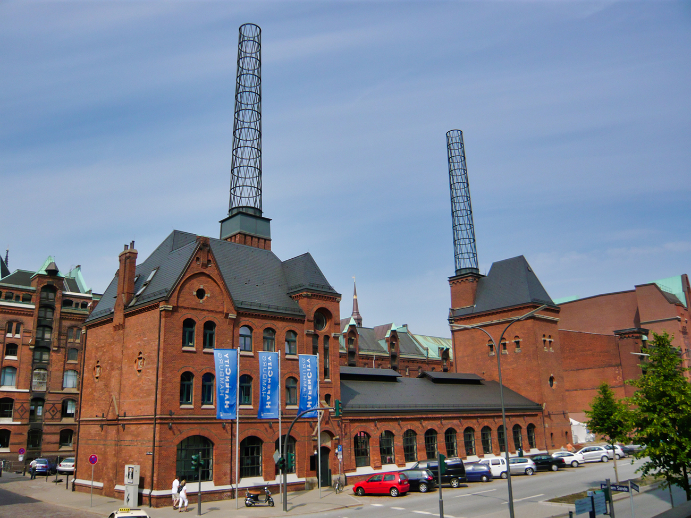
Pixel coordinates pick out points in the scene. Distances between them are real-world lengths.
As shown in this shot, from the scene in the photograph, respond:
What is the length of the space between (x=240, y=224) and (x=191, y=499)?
23809 millimetres

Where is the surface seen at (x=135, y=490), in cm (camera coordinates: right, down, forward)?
(-1167, 1287, 3203)

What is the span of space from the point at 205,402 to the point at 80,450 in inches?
513

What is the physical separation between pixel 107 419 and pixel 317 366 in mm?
14280

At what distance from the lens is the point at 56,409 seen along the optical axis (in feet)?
208

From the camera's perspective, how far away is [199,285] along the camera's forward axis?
121 feet

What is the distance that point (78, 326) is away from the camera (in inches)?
2655

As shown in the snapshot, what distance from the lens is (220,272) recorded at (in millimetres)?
37969

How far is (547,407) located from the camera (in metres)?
57.1

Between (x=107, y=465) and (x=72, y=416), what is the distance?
104 feet

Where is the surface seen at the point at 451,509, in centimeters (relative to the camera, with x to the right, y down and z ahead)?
(541, 1285, 2953)

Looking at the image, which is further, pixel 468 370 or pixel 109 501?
pixel 468 370

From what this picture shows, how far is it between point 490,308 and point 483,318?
53.9 inches

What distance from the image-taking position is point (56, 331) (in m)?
65.4

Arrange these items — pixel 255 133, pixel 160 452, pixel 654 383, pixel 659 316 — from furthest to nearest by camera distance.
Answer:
pixel 659 316 > pixel 255 133 > pixel 160 452 > pixel 654 383

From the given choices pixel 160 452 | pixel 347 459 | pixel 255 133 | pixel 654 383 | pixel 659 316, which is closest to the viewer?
pixel 654 383

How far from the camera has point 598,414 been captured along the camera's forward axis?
120 ft

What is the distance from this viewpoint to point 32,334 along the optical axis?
63688 mm

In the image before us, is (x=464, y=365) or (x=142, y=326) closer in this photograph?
(x=142, y=326)

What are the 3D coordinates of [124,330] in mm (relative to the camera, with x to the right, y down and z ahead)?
(-14859, 4792, 38719)

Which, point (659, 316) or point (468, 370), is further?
point (659, 316)

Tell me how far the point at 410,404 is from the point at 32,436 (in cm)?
4253

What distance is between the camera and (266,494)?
107 feet
